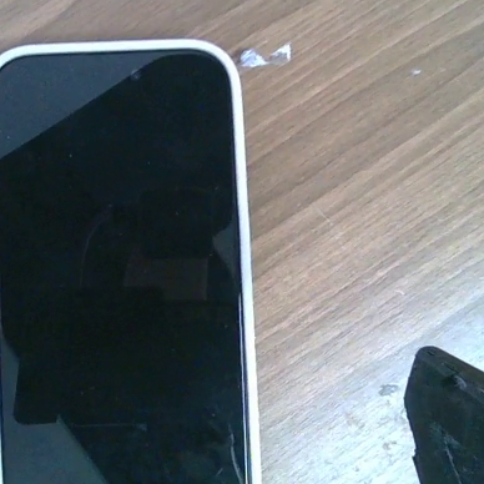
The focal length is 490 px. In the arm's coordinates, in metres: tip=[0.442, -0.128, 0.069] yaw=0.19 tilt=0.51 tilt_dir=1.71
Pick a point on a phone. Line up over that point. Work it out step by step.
Phone: at (122, 384)
Where the gripper would land: (171, 333)
Offset right in the picture ≈ -0.015 m
Offset up in the picture ≈ -0.014 m
Picture right, in the arm's axes = (cos(yaw), sin(yaw)) = (cos(0.19), sin(0.19)) = (0.982, 0.189)
Picture up, in the arm's axes = (-sin(yaw), cos(yaw)) = (-0.189, 0.982)
Move = offset right × picture right + offset up × picture up = -0.015 × (0.982, 0.189) + (-0.014) × (-0.189, 0.982) = (-0.012, -0.017) m
Goal = tip + move = (0.442, -0.128) + (-0.012, -0.017) = (0.430, -0.145) m
Length of the move = √((-0.012)² + (-0.017)²) = 0.021 m
Lined up before the move (within 0.02 m)? 0.021 ≥ 0.02, so no
